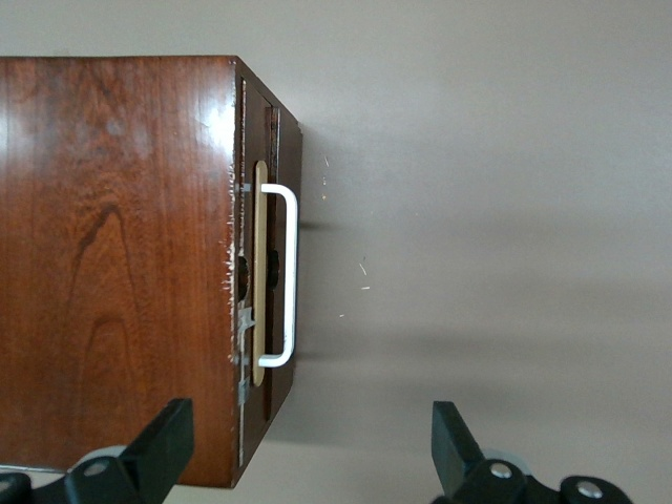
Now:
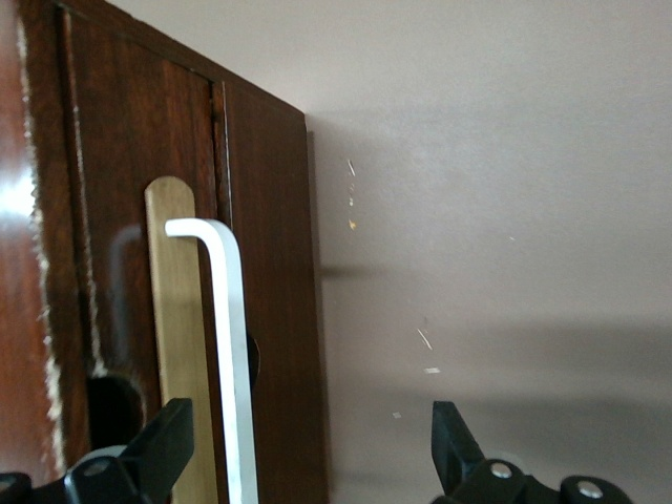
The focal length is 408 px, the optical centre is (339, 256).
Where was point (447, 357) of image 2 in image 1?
[375, 280]
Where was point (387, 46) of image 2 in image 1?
[356, 90]
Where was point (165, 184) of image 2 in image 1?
[261, 164]
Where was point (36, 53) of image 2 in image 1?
[236, 100]
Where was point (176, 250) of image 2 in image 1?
[262, 199]
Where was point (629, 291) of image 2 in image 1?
[470, 246]
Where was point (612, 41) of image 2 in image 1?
[474, 116]
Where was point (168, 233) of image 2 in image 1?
[262, 190]
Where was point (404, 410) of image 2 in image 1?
[346, 312]
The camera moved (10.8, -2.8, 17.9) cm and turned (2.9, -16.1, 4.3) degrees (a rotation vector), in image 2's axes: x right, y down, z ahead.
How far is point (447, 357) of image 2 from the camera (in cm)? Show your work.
Match in image 1: (375, 280)
Lens distortion: small
Without the rotation = (375, 280) rotated by (-2.9, 16.1, -4.3) degrees = (500, 296)
Parallax in y = 296 - 357 = -61 px
Pixels from centre = 296 - 256 = 40 px
Depth = (focal length * move down - pixels from centre * move ahead) / parallax = (408 * (-2.8) - 40 * 17.9) / (-61) = (-1142.4 - 716) / (-61) = -1858.4 / (-61) = 30.5 cm
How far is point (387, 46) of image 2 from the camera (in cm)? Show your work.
Match in image 1: (356, 90)
Lens distortion: small
Without the rotation = (356, 90) rotated by (-2.9, 16.1, -4.3) degrees = (461, 101)
Parallax in x = 461 - 387 = 74 px
Pixels from centre = 461 - 339 = 122 px
Depth = (focal length * move right - pixels from centre * move ahead) / parallax = (408 * 10.8 - 122 * 17.9) / 74 = (4406.4 - 2183.8) / 74 = 2222.6 / 74 = 30.0 cm
